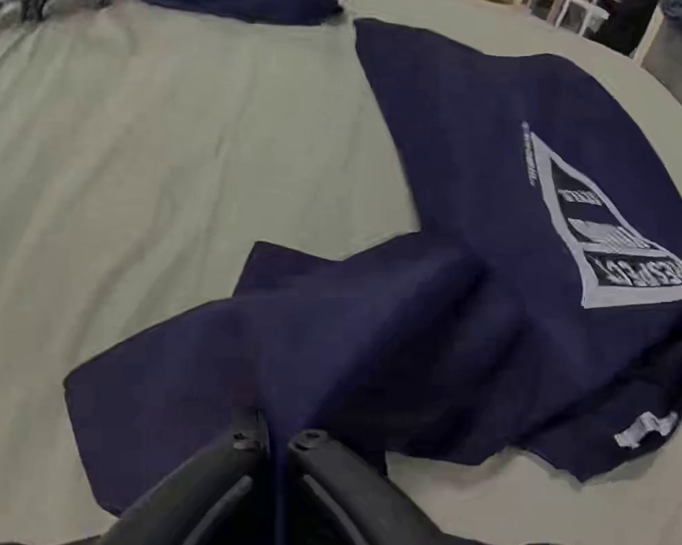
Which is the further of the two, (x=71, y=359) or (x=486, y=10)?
(x=486, y=10)

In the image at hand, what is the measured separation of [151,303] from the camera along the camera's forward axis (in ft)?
0.73

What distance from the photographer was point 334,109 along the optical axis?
0.37m

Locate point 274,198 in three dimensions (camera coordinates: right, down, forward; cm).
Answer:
(-5.0, -5.6, 28.7)

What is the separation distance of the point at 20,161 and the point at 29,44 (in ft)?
1.10

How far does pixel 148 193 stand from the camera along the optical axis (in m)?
0.27

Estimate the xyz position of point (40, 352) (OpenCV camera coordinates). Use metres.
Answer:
(-0.182, 0.053, 0.189)

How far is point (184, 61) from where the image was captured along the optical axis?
1.268 feet

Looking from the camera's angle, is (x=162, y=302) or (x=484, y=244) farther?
(x=484, y=244)

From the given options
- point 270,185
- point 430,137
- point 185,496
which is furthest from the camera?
point 430,137

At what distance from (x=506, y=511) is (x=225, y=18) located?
635 millimetres

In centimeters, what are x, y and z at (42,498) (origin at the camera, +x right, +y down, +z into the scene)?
(-15.5, 12.8, 14.6)

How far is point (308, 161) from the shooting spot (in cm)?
31.6

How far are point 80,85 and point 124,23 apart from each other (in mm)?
194

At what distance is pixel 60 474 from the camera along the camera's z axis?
0.16 meters

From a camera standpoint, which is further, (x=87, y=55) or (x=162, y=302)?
(x=87, y=55)

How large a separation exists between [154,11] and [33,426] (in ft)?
1.99

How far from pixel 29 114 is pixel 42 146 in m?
0.07

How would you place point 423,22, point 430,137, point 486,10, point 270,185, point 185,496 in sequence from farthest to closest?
point 486,10 > point 423,22 > point 430,137 > point 270,185 > point 185,496

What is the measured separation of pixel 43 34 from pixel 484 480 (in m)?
0.78

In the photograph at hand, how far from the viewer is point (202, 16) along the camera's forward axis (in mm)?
467

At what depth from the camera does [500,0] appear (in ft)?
3.60

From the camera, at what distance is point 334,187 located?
0.30m
